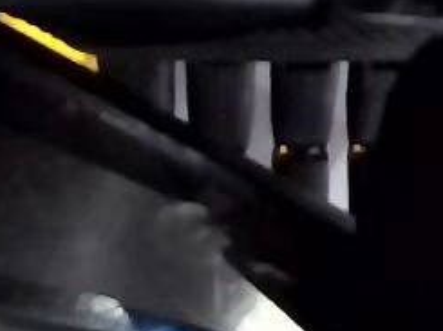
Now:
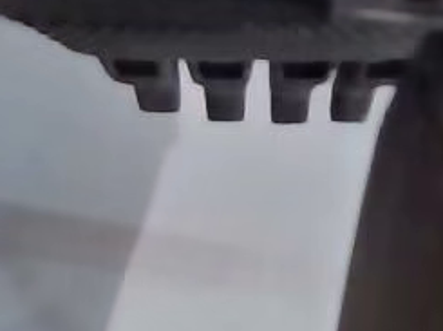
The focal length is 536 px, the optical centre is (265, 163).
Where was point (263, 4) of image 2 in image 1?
on the gripper
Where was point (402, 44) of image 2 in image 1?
on the gripper
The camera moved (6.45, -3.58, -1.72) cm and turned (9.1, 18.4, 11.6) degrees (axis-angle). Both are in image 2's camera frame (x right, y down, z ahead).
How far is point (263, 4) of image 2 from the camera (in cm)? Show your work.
Same point in image 1: it moves with the camera, so can't triangulate
Depth ≈ 5.6 cm
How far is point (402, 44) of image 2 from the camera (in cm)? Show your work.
Same point in image 1: it moves with the camera, so can't triangulate
Depth ≈ 6.6 cm
